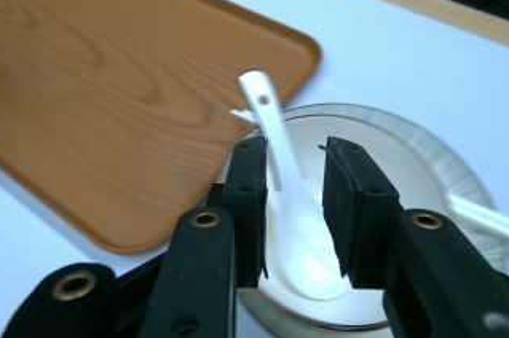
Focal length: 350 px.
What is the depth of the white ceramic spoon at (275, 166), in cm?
19.4
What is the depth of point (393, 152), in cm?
19.8
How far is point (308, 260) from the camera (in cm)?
19.6
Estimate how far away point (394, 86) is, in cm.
32.7
